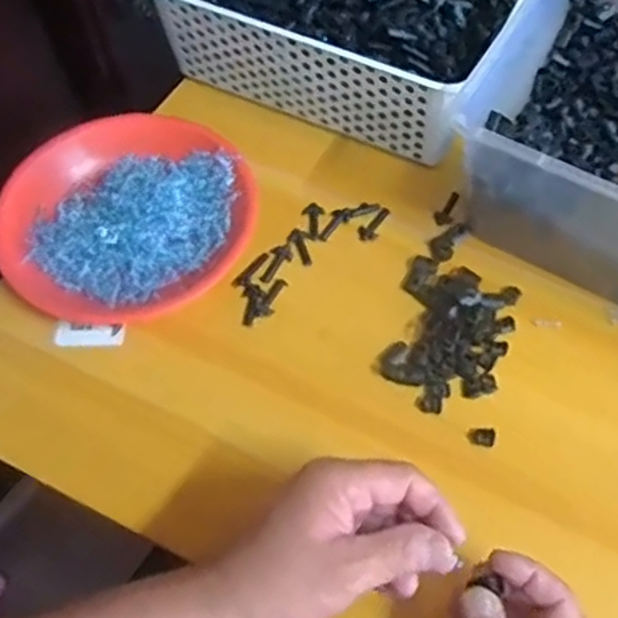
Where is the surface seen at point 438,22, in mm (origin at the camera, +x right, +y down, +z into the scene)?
(112, -249, 622)

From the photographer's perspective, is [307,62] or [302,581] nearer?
[302,581]

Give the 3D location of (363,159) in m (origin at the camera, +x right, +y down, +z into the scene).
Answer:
(0.048, -0.131, 0.646)

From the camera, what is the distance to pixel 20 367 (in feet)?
1.84

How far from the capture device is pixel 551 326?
56.6 centimetres

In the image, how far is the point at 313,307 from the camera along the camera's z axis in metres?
0.58

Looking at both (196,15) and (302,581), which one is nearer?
(302,581)

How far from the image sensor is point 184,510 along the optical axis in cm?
52.1

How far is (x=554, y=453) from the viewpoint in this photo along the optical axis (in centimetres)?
53.4

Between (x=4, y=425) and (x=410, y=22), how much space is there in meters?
0.44

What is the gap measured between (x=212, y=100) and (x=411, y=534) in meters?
0.45

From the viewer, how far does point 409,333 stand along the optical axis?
56.6 centimetres

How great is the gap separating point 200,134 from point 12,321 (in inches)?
8.29

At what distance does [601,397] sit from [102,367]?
363mm

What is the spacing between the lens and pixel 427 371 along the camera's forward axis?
0.55 meters

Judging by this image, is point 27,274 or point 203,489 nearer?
point 203,489

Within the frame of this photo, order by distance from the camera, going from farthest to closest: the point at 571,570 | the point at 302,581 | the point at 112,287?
the point at 112,287 → the point at 571,570 → the point at 302,581

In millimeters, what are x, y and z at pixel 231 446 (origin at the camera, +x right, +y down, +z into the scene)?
(-51, 92, 536)

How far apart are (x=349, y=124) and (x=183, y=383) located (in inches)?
10.17

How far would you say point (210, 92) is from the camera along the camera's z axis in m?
0.70

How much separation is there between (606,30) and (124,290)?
1.568 feet

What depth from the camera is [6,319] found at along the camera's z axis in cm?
57.4

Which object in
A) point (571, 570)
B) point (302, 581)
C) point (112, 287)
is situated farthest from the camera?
point (112, 287)
